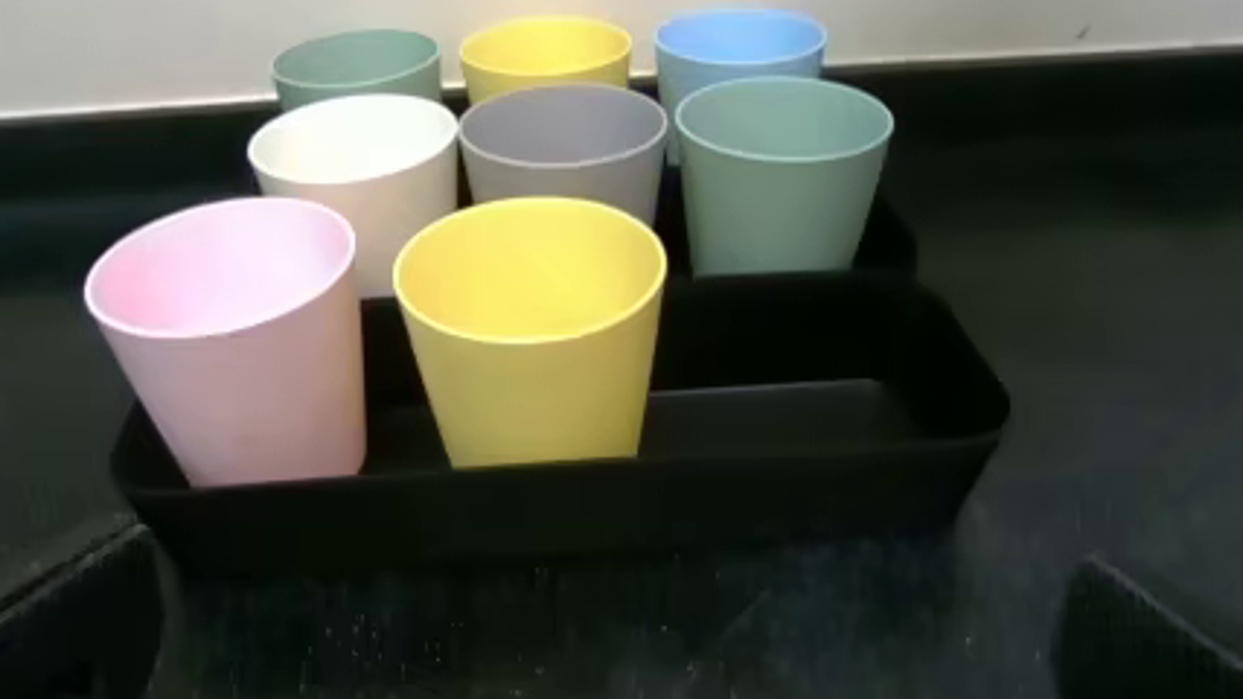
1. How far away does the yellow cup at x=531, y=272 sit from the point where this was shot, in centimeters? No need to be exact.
around 30 cm
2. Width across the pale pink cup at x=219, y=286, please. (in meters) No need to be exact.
around 0.07 m
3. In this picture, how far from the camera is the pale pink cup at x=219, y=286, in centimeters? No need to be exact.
around 30 cm
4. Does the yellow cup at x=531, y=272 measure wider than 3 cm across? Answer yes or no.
yes
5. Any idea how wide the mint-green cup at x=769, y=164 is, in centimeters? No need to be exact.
around 7 cm
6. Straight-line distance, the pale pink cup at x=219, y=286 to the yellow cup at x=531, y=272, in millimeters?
around 100 mm
